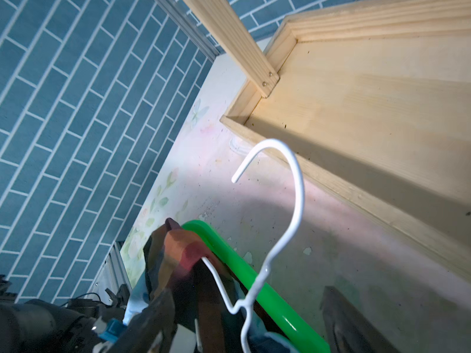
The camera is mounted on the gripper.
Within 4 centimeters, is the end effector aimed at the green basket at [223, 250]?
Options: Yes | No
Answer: No
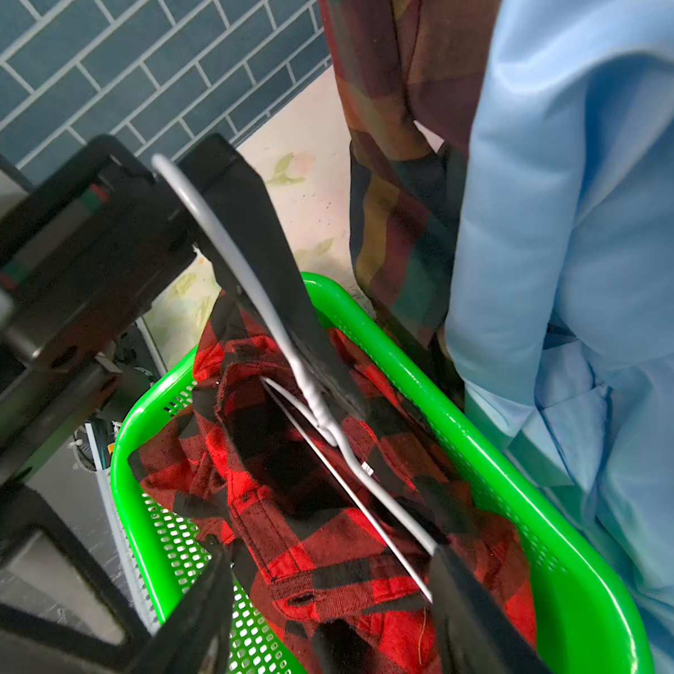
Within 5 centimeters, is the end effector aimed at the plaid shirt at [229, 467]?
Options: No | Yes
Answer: No
